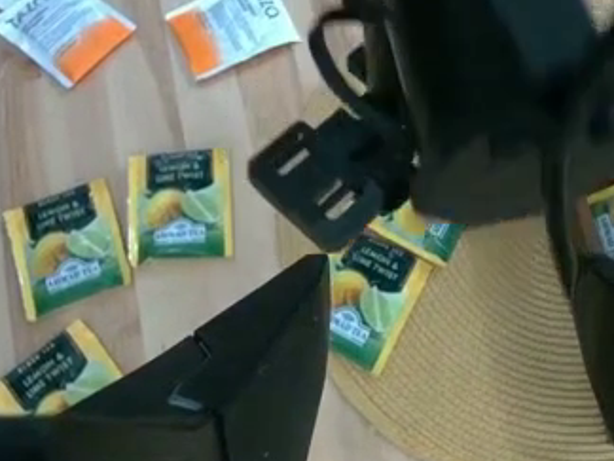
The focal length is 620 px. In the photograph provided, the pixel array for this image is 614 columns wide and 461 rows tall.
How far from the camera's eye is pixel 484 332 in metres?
0.379

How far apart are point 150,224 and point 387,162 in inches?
8.05

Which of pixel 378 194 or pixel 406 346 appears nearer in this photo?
pixel 378 194

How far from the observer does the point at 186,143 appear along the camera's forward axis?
436 mm

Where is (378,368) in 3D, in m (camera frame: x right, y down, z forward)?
(0.044, 0.083, 0.378)

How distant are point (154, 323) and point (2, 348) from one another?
3.54 inches

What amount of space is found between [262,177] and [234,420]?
0.203m

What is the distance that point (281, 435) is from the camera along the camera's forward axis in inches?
3.17

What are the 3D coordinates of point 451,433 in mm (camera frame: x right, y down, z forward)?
(87, 120, 367)

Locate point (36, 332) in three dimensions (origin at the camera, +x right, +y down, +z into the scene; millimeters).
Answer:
(-161, 61, 411)

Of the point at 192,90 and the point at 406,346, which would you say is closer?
the point at 406,346

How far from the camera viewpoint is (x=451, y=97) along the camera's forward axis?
145 millimetres

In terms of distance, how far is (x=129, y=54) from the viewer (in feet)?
1.508

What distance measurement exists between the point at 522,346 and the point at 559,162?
0.248 metres

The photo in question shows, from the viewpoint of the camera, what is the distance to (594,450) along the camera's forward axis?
35.4 centimetres

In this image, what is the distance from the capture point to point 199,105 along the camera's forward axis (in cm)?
44.3

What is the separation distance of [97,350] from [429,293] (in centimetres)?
20.4

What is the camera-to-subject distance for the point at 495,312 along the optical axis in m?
0.381

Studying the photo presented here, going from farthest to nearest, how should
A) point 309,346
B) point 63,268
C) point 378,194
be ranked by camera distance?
point 63,268 → point 378,194 → point 309,346

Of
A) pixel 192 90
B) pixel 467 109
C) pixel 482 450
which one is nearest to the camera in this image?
pixel 467 109

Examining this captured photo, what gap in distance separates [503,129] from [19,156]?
38.7cm

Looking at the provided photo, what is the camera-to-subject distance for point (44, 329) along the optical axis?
16.19 inches

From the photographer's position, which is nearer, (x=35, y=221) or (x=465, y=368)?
(x=465, y=368)
